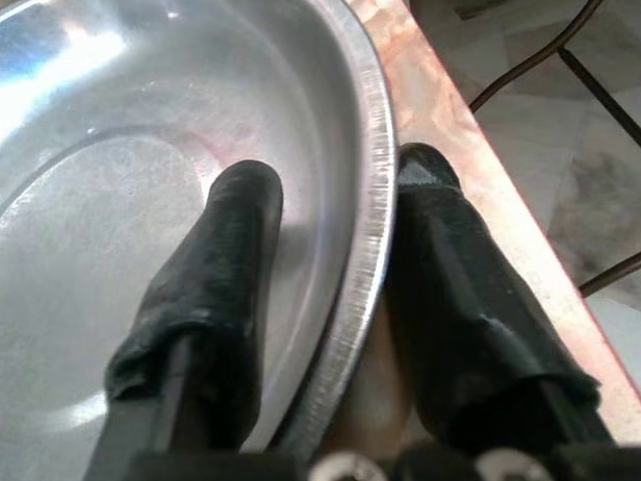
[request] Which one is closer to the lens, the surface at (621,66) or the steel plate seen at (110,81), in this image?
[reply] the steel plate seen at (110,81)
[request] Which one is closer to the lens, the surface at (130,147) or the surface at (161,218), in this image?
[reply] the surface at (161,218)
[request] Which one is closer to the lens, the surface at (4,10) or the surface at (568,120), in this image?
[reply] the surface at (4,10)
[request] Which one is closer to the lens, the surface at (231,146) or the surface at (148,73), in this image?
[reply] the surface at (231,146)
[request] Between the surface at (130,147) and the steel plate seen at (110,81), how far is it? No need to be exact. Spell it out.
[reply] three centimetres
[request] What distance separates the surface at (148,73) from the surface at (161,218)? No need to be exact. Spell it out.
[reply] six centimetres
